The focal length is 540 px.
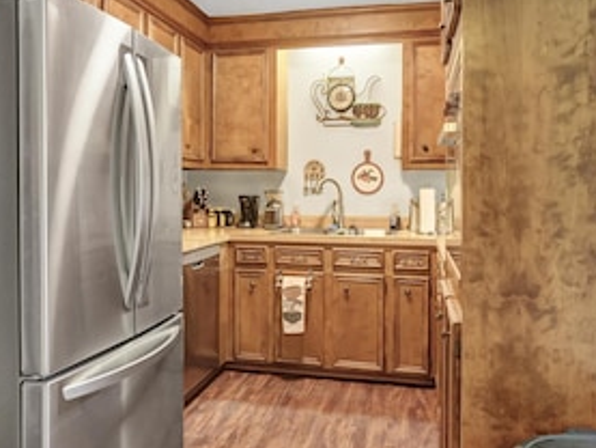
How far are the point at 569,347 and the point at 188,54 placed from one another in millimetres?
3291

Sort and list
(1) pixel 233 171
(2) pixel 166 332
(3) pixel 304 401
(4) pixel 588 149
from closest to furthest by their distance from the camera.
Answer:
(4) pixel 588 149
(2) pixel 166 332
(3) pixel 304 401
(1) pixel 233 171

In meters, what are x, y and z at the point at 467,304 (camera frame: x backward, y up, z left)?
(-1.47, -0.21, -0.46)

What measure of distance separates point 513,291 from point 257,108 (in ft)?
10.0

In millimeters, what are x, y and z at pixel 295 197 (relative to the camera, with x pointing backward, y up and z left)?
(-4474, 235, 9)

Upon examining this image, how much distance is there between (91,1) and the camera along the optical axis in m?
2.73

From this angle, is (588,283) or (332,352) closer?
(588,283)

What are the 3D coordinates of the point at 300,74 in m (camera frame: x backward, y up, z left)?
(-4.39, 1.23, -0.03)

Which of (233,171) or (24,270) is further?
(233,171)

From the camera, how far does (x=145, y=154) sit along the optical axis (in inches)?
72.8

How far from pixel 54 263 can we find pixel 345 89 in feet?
10.2

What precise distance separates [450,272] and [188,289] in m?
1.67

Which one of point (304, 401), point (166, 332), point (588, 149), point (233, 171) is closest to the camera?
point (588, 149)

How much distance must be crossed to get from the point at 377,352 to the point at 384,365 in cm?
9

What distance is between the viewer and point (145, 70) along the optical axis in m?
1.98

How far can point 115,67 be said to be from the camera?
1.79 metres

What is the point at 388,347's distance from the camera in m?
3.61

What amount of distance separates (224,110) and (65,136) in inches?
107

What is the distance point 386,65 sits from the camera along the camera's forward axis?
13.8ft

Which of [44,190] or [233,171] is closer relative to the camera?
[44,190]

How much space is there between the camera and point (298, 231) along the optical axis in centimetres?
429

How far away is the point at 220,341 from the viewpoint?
151 inches

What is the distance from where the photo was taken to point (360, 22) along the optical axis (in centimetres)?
388
